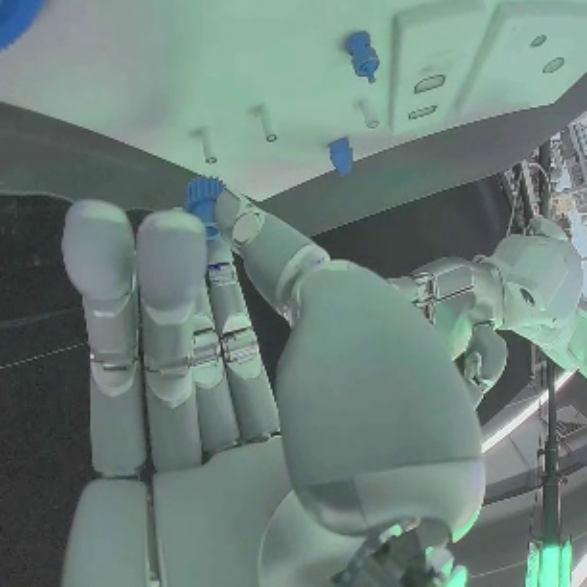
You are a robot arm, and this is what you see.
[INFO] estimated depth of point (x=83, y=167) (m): 0.15
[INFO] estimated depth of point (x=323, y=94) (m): 0.15
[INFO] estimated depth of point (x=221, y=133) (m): 0.17
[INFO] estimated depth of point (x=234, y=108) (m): 0.14
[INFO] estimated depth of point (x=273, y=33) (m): 0.10
